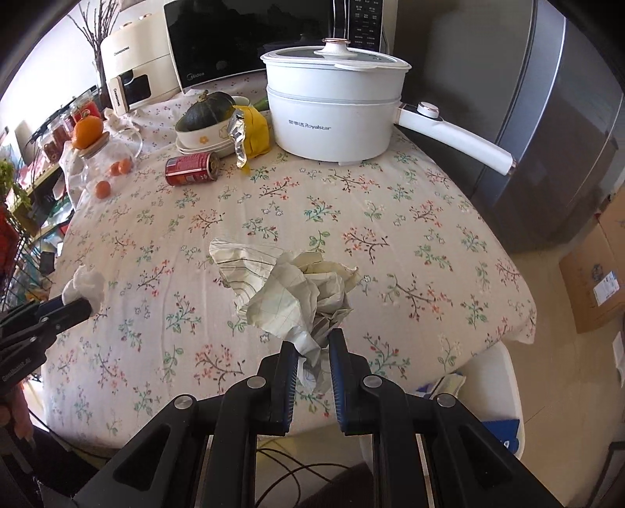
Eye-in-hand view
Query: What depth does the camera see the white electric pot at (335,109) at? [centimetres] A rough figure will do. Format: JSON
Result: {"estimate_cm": 26}
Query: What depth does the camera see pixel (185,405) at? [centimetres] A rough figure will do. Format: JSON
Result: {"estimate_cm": 6}
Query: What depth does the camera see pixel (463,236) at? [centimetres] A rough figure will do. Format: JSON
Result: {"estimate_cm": 29}
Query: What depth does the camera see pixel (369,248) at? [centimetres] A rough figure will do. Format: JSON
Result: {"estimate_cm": 28}
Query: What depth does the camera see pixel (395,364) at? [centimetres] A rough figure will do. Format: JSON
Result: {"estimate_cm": 21}
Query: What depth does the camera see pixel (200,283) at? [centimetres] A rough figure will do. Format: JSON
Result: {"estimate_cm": 26}
